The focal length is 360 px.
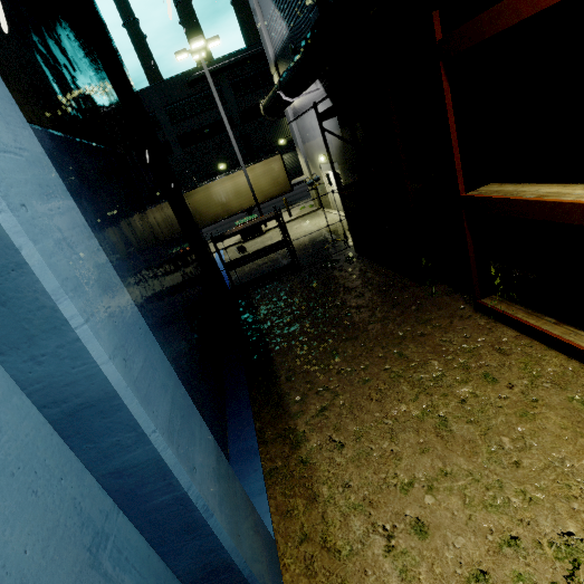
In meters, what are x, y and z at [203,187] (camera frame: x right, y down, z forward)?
(-6.16, -7.18, 25.30)

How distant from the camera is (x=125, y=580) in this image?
6.80ft

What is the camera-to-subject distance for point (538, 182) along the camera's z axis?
17.7 feet

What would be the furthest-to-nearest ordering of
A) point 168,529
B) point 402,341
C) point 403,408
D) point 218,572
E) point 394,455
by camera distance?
point 402,341 > point 403,408 > point 394,455 > point 218,572 > point 168,529

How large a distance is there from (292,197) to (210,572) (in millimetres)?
33087

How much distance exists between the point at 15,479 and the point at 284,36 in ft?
65.3

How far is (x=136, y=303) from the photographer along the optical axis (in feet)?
14.7

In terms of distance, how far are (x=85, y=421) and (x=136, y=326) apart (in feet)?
2.68

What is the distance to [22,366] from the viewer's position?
193cm

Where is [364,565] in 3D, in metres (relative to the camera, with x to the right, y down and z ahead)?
(0.75, 2.83, 3.50)

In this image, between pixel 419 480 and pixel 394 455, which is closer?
pixel 419 480

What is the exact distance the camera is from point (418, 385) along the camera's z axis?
18.5 feet

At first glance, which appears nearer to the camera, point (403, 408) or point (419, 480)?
point (419, 480)

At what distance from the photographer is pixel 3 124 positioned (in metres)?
2.09

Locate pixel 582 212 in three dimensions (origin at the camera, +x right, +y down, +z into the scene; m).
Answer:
(3.26, -0.87, 4.23)

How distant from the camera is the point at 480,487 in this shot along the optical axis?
3.87 meters

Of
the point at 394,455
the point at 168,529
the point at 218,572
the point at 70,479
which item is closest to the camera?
the point at 70,479

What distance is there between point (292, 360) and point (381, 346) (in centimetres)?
191

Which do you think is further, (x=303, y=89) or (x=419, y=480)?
(x=303, y=89)

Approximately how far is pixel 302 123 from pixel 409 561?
20.0 m

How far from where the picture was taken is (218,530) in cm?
259

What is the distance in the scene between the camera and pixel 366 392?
19.4ft

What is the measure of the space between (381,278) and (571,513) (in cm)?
697
